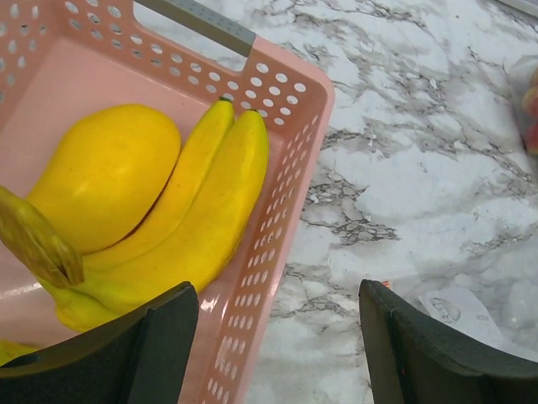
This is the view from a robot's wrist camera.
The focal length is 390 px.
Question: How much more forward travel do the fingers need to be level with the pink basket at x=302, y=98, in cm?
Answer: 18.0 centimetres

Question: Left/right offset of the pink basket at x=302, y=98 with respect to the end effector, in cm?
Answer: right by 1.4 centimetres

